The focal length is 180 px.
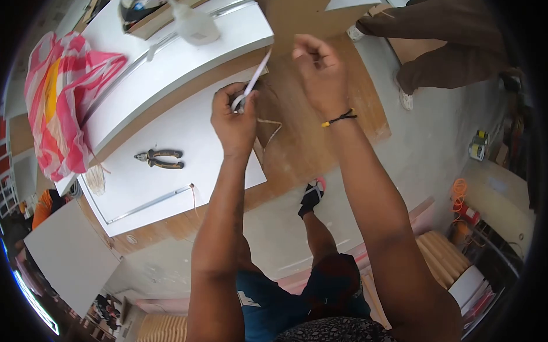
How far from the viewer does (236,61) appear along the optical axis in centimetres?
37.4

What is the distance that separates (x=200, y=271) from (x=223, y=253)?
53mm

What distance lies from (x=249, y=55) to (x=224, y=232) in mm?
400

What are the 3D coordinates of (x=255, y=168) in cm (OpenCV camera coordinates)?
(-5.1, -0.7, 50.3)

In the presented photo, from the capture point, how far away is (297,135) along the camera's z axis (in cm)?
81.8

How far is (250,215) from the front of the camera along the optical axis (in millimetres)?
958

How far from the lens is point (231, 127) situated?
27.4cm

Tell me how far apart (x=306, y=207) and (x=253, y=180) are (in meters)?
0.548

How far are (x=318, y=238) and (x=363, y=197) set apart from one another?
55.5 centimetres

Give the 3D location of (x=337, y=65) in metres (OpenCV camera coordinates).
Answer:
(0.090, -0.146, 0.206)

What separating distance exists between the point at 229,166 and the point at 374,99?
825mm

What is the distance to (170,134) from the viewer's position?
1.526ft

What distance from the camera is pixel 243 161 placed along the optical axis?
0.309 metres

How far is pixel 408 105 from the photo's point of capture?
2.726 feet

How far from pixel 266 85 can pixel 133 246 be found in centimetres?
161.3

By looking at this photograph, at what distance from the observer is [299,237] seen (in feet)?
3.729

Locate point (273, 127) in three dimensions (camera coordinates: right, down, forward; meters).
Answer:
(0.000, -0.204, 0.815)

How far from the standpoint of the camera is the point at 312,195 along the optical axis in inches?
38.75
